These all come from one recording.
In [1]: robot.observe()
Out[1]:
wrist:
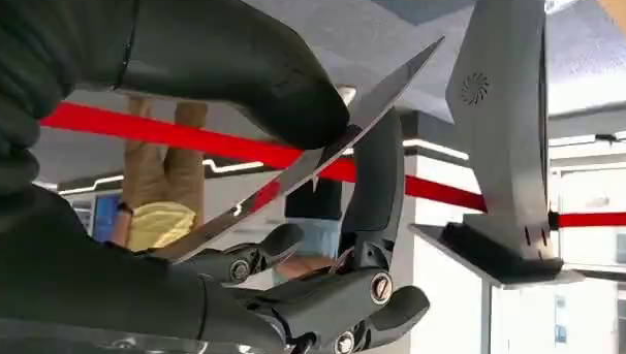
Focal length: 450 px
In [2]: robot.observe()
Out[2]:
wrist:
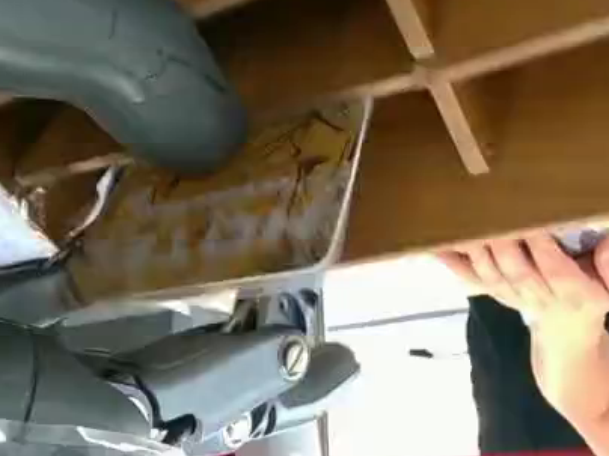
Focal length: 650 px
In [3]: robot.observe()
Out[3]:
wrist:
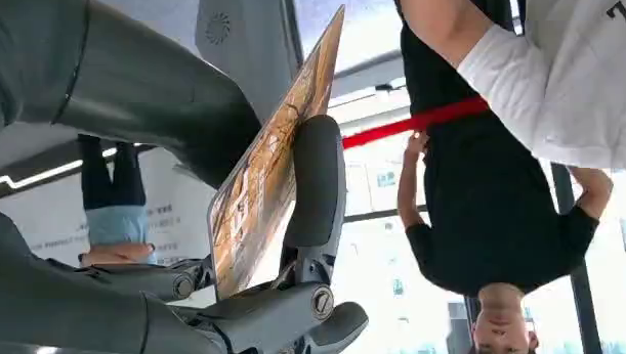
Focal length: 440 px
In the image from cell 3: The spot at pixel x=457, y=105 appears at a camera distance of 1.39 m.
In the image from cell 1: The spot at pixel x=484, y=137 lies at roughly 1.21 m from the camera.
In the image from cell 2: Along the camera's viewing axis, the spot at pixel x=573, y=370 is 0.67 m out.
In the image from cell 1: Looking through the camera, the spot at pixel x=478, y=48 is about 1.26 m away.
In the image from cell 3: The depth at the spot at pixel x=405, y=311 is 3.66 m.
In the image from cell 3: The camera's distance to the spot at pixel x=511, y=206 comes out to 1.34 m.
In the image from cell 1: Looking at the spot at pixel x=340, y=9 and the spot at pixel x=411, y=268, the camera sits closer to the spot at pixel x=340, y=9.
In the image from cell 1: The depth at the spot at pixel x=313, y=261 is 2.72 m.
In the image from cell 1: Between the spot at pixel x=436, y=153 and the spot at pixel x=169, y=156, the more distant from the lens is the spot at pixel x=436, y=153.
